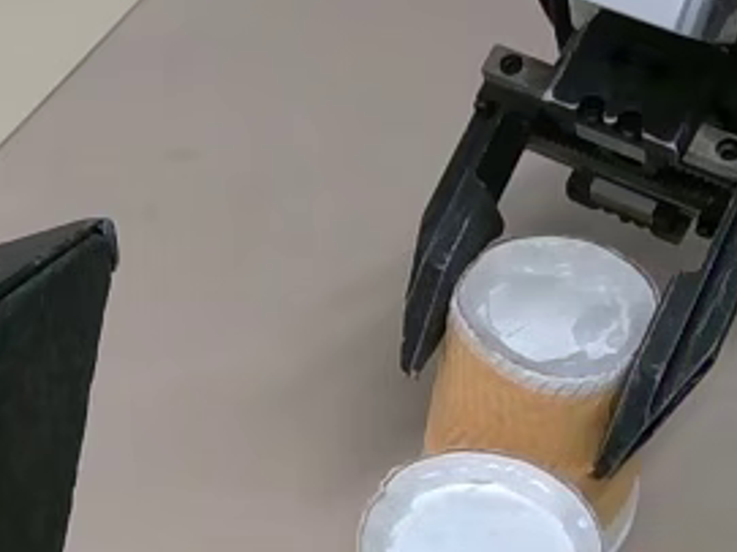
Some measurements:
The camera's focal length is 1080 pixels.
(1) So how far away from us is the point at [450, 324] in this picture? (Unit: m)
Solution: 0.275 meters.
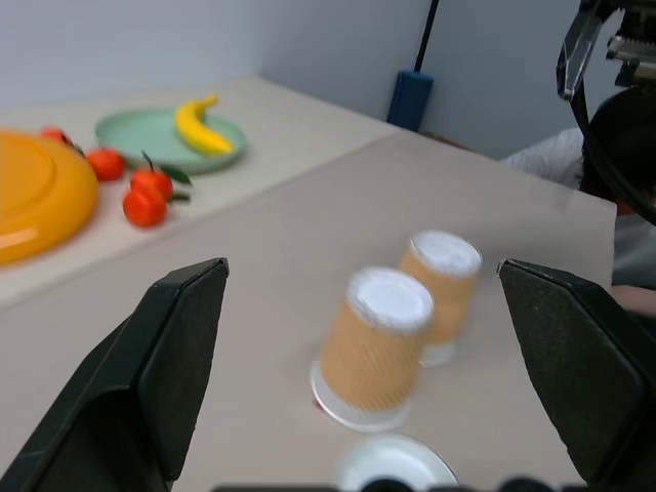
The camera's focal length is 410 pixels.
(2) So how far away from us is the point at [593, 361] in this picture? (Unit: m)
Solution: 0.069 meters.
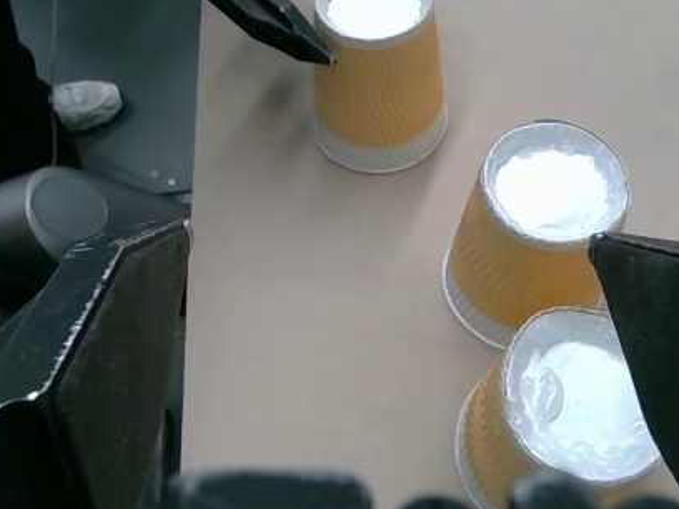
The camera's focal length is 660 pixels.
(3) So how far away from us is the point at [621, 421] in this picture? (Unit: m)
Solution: 0.203 meters.
